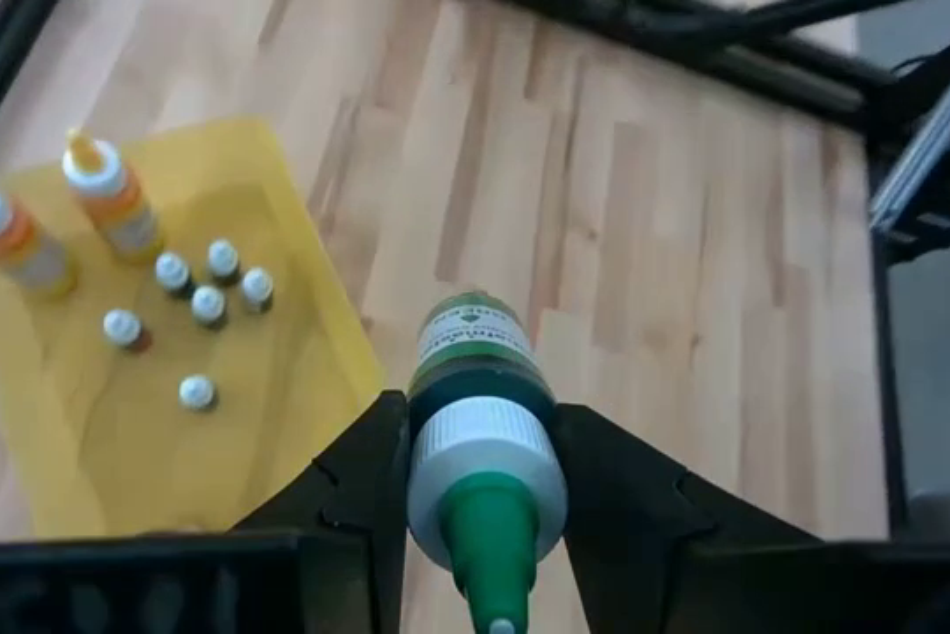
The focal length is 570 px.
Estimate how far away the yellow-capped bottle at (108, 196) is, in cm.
29.5
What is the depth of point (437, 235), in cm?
43.4
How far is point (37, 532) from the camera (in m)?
0.31
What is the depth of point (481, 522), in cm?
8.2
